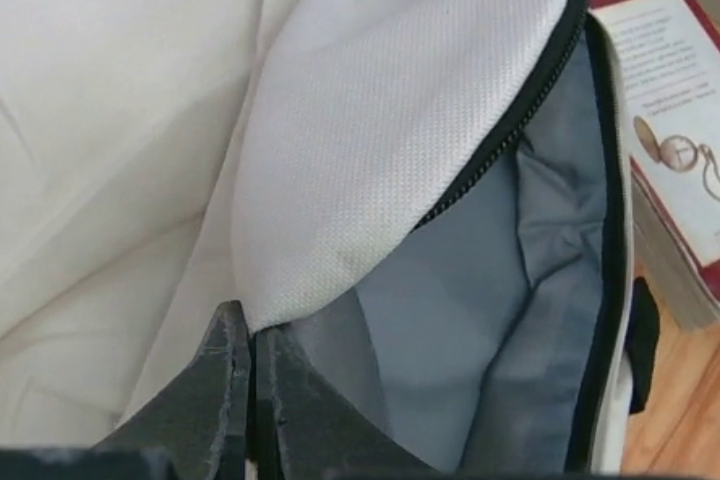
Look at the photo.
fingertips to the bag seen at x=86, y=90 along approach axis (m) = 0.15
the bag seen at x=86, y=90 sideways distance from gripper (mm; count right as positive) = -71
